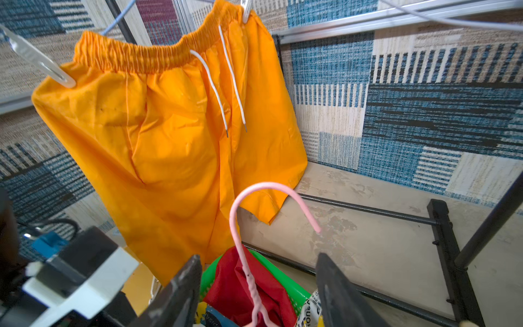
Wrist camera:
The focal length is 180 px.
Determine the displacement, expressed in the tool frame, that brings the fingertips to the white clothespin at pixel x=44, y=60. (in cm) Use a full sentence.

In the gripper's own frame, the offset from the fingertips to the white clothespin at pixel x=44, y=60 is 24.8 cm to the left, 9.1 cm up and 17.2 cm forward.

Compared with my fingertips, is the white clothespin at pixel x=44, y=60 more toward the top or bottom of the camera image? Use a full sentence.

The white clothespin at pixel x=44, y=60 is nearer the top of the camera image than the fingertips.

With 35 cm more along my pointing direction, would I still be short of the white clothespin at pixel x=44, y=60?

nope

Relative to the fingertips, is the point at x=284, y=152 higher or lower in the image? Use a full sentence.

In the image, the point at x=284, y=152 appears higher than the fingertips.

